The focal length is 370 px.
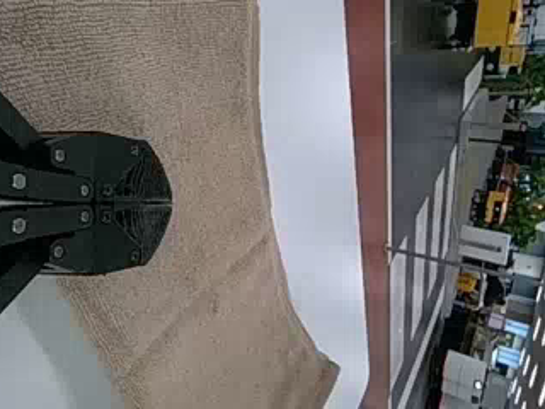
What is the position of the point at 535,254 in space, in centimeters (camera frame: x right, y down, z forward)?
(890.5, 170.4, 1187.0)

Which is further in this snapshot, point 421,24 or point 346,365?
point 421,24

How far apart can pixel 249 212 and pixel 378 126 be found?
2.712 metres

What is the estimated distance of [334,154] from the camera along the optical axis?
45.9cm

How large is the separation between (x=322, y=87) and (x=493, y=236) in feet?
24.663

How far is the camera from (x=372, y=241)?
317.0cm

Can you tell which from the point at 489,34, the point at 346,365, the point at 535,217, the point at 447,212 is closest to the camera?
the point at 346,365

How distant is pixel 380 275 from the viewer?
3580 mm

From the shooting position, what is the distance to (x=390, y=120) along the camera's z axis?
10.012 feet

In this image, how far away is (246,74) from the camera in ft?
1.001

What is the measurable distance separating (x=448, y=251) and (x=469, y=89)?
297.3 cm

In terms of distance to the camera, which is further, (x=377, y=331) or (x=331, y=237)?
(x=377, y=331)

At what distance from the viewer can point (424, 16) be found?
340.5cm

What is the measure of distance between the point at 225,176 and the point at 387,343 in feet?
14.825

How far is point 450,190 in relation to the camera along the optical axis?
19.832 ft

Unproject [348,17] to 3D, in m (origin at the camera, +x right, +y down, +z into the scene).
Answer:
(0.447, -1.098, 2.131)

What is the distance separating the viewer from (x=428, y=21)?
3544mm

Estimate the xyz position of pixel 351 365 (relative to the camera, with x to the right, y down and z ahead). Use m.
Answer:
(0.142, 0.287, 0.649)

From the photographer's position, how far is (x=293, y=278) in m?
0.436

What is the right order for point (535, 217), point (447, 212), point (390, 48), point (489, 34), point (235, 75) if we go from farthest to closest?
point (535, 217), point (447, 212), point (489, 34), point (390, 48), point (235, 75)

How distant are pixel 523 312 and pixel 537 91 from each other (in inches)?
310.37

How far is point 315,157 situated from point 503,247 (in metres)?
7.533
